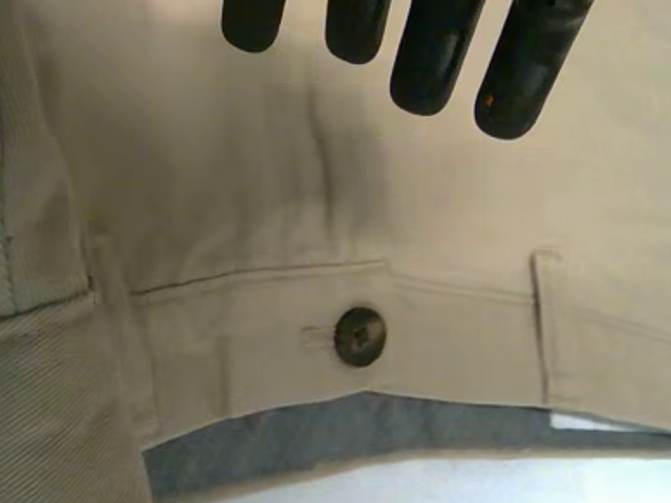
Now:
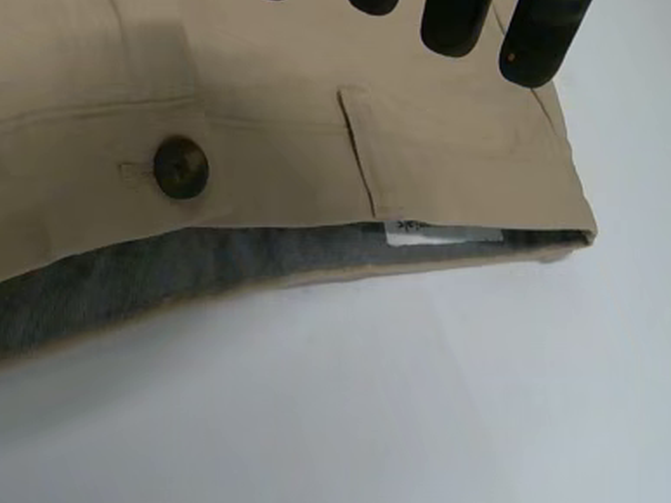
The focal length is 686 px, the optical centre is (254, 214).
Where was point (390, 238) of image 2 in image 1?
[555, 420]
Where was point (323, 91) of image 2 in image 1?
[517, 254]
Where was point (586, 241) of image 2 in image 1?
out of view
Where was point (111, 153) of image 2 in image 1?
[299, 318]
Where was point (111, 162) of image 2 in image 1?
[297, 327]
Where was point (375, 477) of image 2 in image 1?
out of view
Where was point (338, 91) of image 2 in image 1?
[533, 255]
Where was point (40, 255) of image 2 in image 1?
[218, 415]
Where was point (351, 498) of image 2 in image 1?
out of view
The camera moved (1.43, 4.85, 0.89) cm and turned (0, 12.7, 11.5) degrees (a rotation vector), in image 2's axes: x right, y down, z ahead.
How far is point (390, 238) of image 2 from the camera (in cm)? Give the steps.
Match in image 1: (555, 420)
Lens distortion: small
With the camera's turn undone = (555, 420) rotated by (0, -12.7, -11.5) degrees = (420, 360)
Parallax in y = 360 - 238 = 122 px
Pixels from centre = 360 - 214 = 146 px
Depth = (focal length · move down - pixels from centre · move ahead) / parallax = (686 · 4.85 - 146 · 0.89) / 122 = (3327.1 - 129.94) / 122 = 3197.16 / 122 = 26.2 cm
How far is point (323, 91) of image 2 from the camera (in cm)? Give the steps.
Match in image 1: (517, 254)
Lens distortion: small
With the camera's turn undone = (517, 254) rotated by (0, -12.7, -11.5) degrees = (357, 216)
Parallax in y = 216 - 91 = 125 px
Pixels from centre = 216 - 214 = 2 px
Depth = (focal length · move down - pixels from centre · move ahead) / parallax = (686 · 4.85 - 2 · 0.89) / 125 = (3327.1 - 1.78) / 125 = 3325.32 / 125 = 26.6 cm
